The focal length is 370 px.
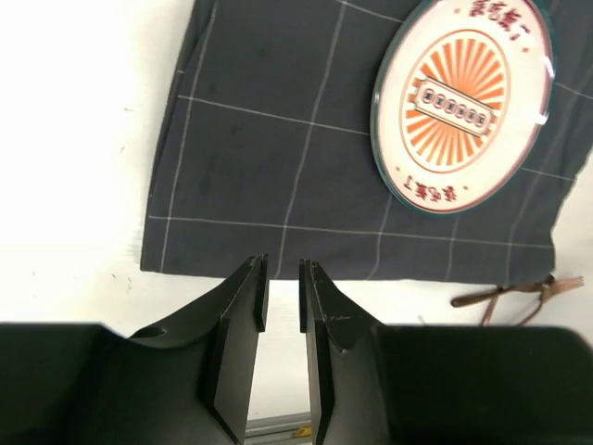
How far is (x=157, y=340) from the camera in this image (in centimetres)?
6.7

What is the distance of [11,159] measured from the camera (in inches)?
8.88

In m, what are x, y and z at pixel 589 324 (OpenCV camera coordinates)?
(0.491, 0.164, 0.603)

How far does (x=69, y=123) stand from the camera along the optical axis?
230mm

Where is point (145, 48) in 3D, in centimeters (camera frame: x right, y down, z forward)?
(-9.6, -11.3, 22.9)

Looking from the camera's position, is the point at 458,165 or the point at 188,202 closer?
the point at 188,202

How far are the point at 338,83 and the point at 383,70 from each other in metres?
0.036

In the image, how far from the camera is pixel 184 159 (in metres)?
0.260

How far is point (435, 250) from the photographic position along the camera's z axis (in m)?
0.383

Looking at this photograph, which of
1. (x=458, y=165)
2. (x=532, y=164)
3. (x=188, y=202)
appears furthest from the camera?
(x=532, y=164)

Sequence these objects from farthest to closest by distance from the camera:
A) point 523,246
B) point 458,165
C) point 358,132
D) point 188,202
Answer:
point 523,246 → point 458,165 → point 358,132 → point 188,202

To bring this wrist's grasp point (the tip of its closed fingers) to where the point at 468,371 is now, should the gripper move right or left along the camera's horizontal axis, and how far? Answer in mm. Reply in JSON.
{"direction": "right", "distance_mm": 21}

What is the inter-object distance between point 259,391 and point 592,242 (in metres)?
0.499

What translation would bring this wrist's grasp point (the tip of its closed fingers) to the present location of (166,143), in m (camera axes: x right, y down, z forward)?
(-0.084, -0.073, 0.100)

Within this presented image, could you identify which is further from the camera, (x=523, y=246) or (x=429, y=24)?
(x=523, y=246)

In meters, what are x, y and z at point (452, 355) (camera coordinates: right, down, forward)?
(0.014, 0.012, 0.033)

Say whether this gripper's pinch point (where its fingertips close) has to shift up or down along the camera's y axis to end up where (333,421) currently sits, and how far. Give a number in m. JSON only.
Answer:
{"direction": "down", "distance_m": 0.019}

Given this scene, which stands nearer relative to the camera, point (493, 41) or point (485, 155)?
point (493, 41)

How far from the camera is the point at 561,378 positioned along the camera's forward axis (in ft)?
0.103

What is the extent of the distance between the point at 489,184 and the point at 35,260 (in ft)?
1.313

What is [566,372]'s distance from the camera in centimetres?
3.2

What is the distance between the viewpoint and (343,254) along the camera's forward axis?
34.1 cm

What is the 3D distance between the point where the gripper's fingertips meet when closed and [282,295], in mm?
199

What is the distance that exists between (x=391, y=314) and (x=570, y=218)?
0.278 meters

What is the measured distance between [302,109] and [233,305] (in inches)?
8.53

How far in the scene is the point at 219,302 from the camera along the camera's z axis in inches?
3.81

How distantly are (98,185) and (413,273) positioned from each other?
299 millimetres
